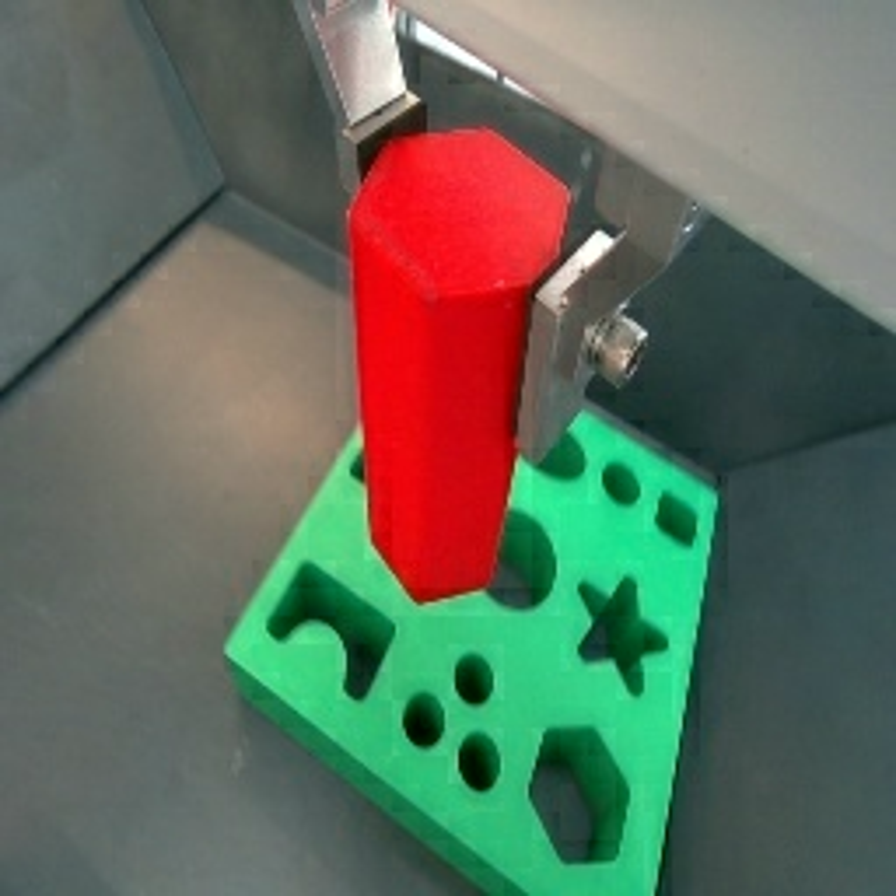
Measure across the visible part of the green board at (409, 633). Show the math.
Real size ~ 24.8 cm
Opposite edges: (248, 608), (687, 677)
Size in the image = sqrt((687 - 248)**2 + (677 - 608)**2) = 444 px
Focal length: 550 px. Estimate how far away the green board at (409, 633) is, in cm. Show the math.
Distance = focal length * real size / size in the image = 550 * 24.8 / 444 = 30.7 cm
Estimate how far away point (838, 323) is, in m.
0.36
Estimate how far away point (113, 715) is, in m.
0.31
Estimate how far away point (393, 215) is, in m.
0.13
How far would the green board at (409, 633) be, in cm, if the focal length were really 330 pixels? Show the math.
Distance = focal length * real size / size in the image = 330 * 24.8 / 444 = 18.4 cm
